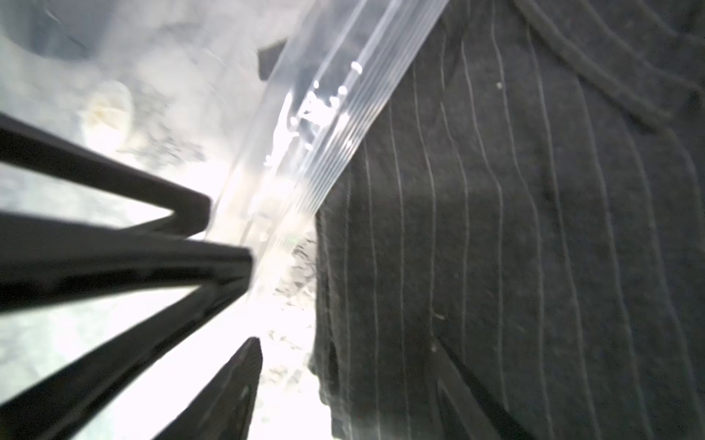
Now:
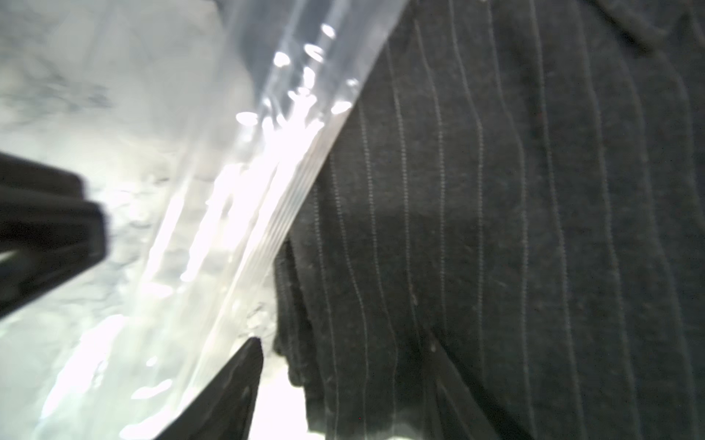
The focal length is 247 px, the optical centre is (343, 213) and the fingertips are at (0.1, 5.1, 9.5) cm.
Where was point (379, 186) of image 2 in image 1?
[411, 231]
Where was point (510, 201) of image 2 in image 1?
[527, 254]
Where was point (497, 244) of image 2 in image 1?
[516, 291]
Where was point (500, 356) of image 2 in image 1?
[522, 402]
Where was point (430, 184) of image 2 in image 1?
[456, 232]
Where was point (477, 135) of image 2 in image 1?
[497, 194]
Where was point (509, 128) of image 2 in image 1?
[524, 191]
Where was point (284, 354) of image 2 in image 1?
[317, 372]
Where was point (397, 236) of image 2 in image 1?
[423, 276]
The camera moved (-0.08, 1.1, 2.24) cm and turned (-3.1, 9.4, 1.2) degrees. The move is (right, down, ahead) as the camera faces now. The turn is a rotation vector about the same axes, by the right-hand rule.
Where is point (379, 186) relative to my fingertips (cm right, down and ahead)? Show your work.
Match in image 1: (411, 231)
Lens distortion: small, but non-square pixels can throw off triangulation
Depth ≈ 10.2 cm
Right of the camera = (x - centre x) × depth / focal length = (379 - 343) × 10.2 / 247 = 1.5 cm
Down from the camera = (y - centre y) × depth / focal length = (186 - 213) × 10.2 / 247 = -1.1 cm
From the fingertips = (right, down, depth) - fingertips = (1.5, -1.1, 10.2) - (0.1, 5.1, 9.5) = (1.4, -6.2, 0.7) cm
Would closing now pinch that exact spot? no
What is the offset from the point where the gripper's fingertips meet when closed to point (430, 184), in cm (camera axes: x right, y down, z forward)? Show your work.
Match in image 1: (456, 232)
Lens distortion: small, but non-square pixels can throw off triangulation
Depth ≈ 9.7 cm
Right of the camera = (x - centre x) × depth / focal length = (430 - 343) × 9.7 / 247 = 3.4 cm
Down from the camera = (y - centre y) × depth / focal length = (184 - 213) × 9.7 / 247 = -1.1 cm
From the fingertips = (right, down, depth) - fingertips = (3.4, -1.1, 9.7) - (0.1, 5.1, 9.5) = (3.3, -6.2, 0.2) cm
Would closing now pinch that exact spot? no
